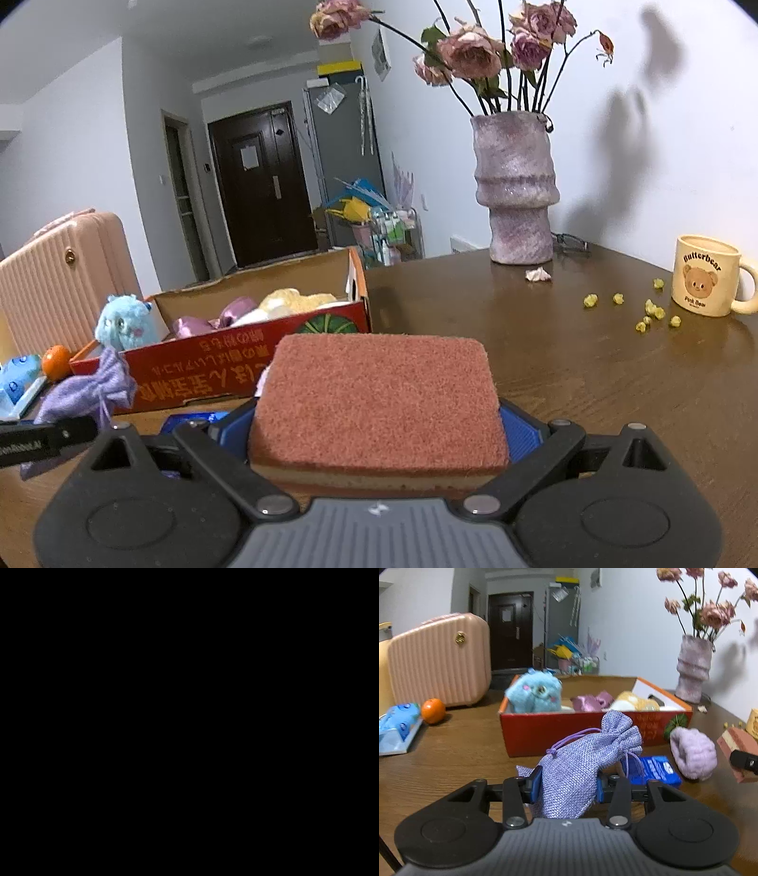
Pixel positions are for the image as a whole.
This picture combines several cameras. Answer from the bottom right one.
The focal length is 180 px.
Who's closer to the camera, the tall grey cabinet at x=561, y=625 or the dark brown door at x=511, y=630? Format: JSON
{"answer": "tall grey cabinet"}
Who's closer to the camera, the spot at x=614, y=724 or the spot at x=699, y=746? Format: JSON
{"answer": "spot at x=614, y=724"}
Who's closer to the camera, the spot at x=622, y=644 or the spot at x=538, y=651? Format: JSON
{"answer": "spot at x=622, y=644"}
